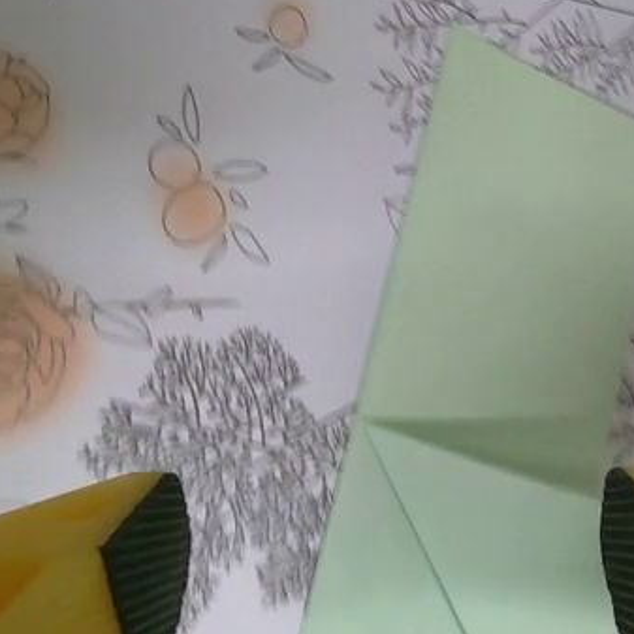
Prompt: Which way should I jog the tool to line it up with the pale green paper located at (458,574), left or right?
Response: right

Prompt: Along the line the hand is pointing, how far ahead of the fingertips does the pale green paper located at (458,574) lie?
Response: 6.3 centimeters

